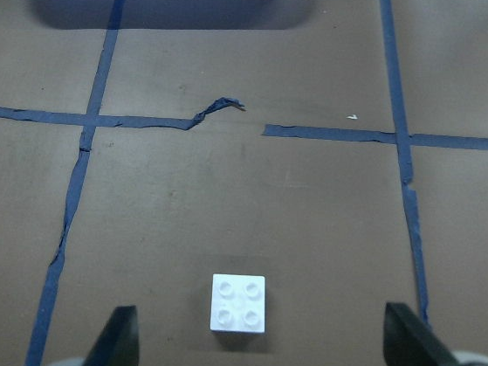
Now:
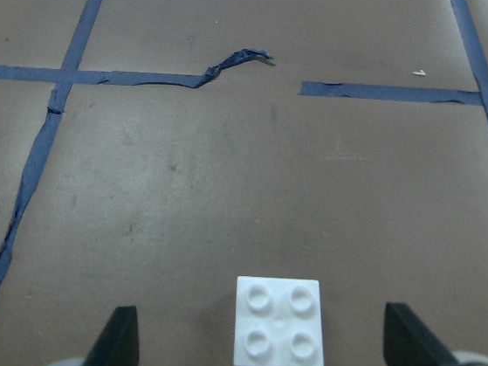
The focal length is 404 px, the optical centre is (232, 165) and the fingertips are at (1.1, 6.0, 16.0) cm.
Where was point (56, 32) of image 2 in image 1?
[80, 82]
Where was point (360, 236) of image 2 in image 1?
[298, 243]
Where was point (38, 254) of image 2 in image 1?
[82, 256]
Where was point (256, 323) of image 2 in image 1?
[224, 303]
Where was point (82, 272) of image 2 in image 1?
[113, 269]
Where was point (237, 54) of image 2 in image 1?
[217, 102]
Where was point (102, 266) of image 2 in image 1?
[125, 265]
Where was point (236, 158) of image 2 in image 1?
[215, 186]
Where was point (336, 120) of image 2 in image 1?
[288, 156]
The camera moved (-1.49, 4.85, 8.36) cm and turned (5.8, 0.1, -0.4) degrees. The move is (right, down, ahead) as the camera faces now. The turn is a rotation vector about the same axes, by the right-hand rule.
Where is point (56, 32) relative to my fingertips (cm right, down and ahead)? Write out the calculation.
Match in image 1: (80, 82)
Lens distortion: small
Corrected for the turn = (80, 82) rotated by (-5.8, -0.1, 0.4) degrees = (82, 123)
Shift in y = 123 - 32 = 91 px
Pixels from centre = 123 - 165 = -42 px
Depth = (focal length · move down - pixels from centre · move ahead) / shift = (404 · 4.85 - (-42) · 8.36) / 91 = (1959.4 - (-351.12)) / 91 = 2310.52 / 91 = 25.4 cm
Right of the camera = (x - centre x) · depth / focal length = (56 - 232) · 25.4 / 404 = -11.1 cm
Down from the camera = (y - centre y) · depth / focal length = (32 - 165) · 25.4 / 404 = -8.4 cm
Offset = (right, down, depth) - fingertips = (-11.1, -8.4, 25.4) - (1.1, 6.0, 16.0) = (-12.2, -14.4, 9.4) cm
If I closed now, would that point be between the fingertips? no
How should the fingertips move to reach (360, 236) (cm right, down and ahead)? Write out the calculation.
Match in image 1: (298, 243)
Lens distortion: small
Corrected for the turn = (298, 243) rotated by (-5.8, -0.1, 0.4) degrees = (298, 287)
Shift in x = 298 - 360 = -62 px
Pixels from centre = 298 - 232 = 66 px
Depth = (focal length · move right - pixels from centre · move ahead) / shift = (404 · (-1.49) - 66 · 8.36) / (-62) = (-601.96 - 551.76) / (-62) = -1153.72 / (-62) = 18.6 cm
Right of the camera = (x - centre x) · depth / focal length = (360 - 232) · 18.6 / 404 = 5.9 cm
Down from the camera = (y - centre y) · depth / focal length = (236 - 165) · 18.6 / 404 = 3.3 cm
Offset = (right, down, depth) - fingertips = (5.9, 3.3, 18.6) - (1.1, 6.0, 16.0) = (4.8, -2.7, 2.6) cm
If I closed now, would that point be between the fingertips? no
